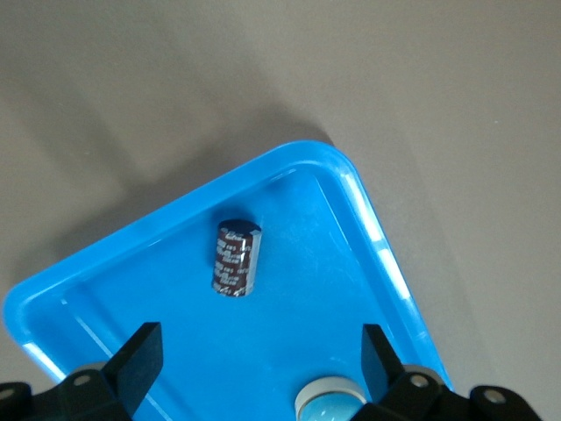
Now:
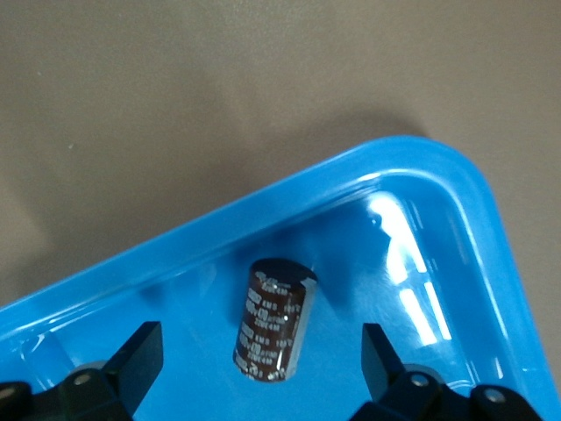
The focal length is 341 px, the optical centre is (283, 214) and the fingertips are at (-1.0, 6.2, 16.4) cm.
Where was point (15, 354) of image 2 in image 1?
[56, 301]
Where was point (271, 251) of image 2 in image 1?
[230, 214]
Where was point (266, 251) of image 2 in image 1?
[227, 215]
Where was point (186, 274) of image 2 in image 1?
[175, 233]
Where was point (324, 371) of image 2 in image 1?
[272, 290]
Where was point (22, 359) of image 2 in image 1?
[63, 304]
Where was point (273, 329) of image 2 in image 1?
[234, 262]
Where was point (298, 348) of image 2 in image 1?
[253, 274]
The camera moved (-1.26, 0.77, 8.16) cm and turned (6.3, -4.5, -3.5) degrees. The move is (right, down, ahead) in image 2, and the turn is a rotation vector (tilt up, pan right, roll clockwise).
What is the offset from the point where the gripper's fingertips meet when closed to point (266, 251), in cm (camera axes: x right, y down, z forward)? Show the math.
Same point in image 1: (227, 215)
Lens distortion: small, but the parallax is too slight for a reliable depth
Depth ≈ 15.7 cm
Right of the camera = (x - centre x) · depth / focal length = (266 - 283) · 15.7 / 341 = -0.8 cm
Down from the camera = (y - centre y) · depth / focal length = (251 - 214) · 15.7 / 341 = 1.7 cm
From the fingertips = (right, down, depth) - fingertips = (-0.8, 1.7, 15.7) - (-1.0, 6.2, 16.4) = (0.2, -4.5, -0.7) cm
Between the fingers? no
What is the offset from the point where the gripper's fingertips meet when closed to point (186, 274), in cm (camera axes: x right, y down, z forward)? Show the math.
Same point in image 1: (175, 233)
Lens distortion: small
Without the rotation = (175, 233) rotated by (-6.3, 4.5, 3.5) degrees = (201, 264)
Shift in x = 201 - 186 = 15 px
Pixels from centre = 201 - 283 = -82 px
Depth = (focal length · move right - pixels from centre · move ahead) / shift = (341 · (-1.26) - (-82) · 8.16) / 15 = (-429.66 - (-669.12)) / 15 = 239.46 / 15 = 16.0 cm
Right of the camera = (x - centre x) · depth / focal length = (186 - 283) · 16.0 / 341 = -4.6 cm
Down from the camera = (y - centre y) · depth / focal length = (274 - 214) · 16.0 / 341 = 2.8 cm
From the fingertips = (right, down, depth) - fingertips = (-4.6, 2.8, 16.0) - (-1.0, 6.2, 16.4) = (-3.6, -3.4, -0.4) cm
Between the fingers? no
